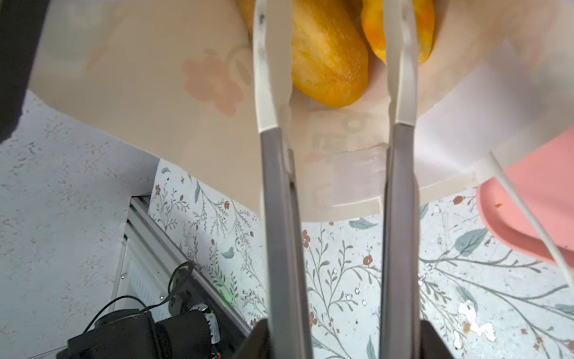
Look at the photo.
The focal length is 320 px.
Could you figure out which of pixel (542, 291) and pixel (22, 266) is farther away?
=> pixel (22, 266)
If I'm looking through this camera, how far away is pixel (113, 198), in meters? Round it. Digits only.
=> 0.66
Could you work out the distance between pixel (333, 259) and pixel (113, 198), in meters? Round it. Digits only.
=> 0.49
